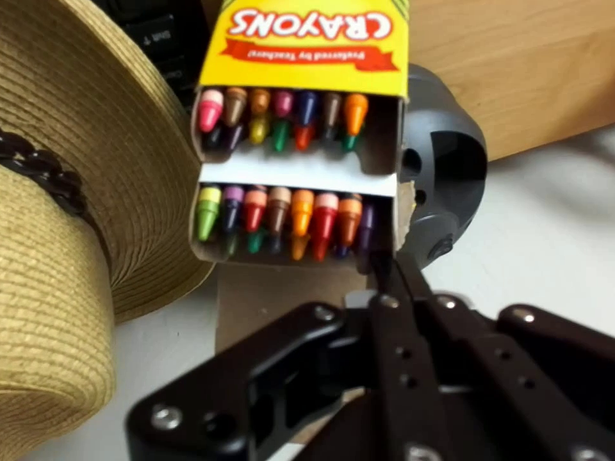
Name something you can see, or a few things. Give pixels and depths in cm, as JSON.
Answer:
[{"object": "box", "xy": [303, 76], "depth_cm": 14.9}]

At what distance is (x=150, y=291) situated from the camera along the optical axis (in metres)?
0.33

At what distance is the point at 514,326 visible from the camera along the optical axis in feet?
0.39

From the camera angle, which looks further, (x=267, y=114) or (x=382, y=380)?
(x=267, y=114)

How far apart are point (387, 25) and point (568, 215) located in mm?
374

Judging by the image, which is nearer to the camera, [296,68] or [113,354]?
[296,68]

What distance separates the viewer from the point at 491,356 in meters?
0.10

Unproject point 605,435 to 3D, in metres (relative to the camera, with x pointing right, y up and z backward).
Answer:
(0.046, -0.032, -0.073)

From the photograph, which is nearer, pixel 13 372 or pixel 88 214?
pixel 13 372

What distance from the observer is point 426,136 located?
0.879 feet

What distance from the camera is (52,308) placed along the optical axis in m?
0.17

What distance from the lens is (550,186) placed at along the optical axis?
1.551ft

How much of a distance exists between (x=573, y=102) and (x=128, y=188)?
15.08 inches

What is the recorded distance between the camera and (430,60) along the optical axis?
0.31 meters

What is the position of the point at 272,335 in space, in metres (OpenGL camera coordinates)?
(-0.008, -0.025, -0.110)

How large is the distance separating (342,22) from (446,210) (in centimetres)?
16.8

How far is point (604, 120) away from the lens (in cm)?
46.4

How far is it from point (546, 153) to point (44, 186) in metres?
0.47
